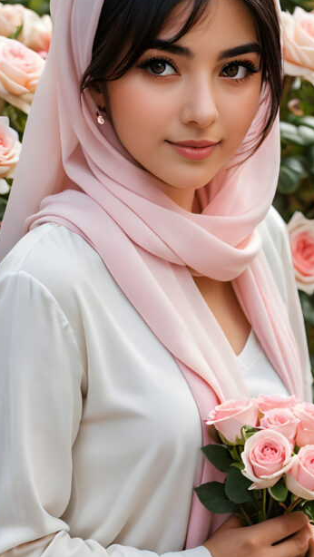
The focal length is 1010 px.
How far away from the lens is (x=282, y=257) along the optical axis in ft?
7.28

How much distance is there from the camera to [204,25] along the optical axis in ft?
5.32

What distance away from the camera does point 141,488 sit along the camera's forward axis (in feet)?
5.42

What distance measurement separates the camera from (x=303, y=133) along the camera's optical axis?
2569 millimetres

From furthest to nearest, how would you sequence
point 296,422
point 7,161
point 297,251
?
point 297,251, point 7,161, point 296,422

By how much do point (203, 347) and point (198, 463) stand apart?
20cm

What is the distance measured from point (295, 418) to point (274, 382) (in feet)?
1.05

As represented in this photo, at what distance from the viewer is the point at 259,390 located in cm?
186

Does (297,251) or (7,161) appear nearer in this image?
(7,161)

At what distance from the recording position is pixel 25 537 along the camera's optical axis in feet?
5.11

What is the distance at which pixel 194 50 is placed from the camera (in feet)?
5.35

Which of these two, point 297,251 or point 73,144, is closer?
point 73,144

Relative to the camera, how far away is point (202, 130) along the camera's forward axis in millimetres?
1680

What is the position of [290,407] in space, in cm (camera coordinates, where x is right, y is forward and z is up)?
(22, 165, -21)

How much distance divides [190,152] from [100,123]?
0.17m

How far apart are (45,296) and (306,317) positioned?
1.15 meters

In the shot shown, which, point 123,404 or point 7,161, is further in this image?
point 7,161

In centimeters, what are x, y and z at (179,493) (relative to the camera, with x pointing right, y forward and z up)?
(4, 169, -36)

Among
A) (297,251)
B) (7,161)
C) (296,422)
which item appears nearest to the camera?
(296,422)

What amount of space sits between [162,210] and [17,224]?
277 millimetres

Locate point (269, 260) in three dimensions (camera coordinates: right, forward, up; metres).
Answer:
(0.24, 2.17, 0.04)

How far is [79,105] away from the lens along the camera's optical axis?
1.74 m

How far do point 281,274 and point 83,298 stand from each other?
26.5 inches
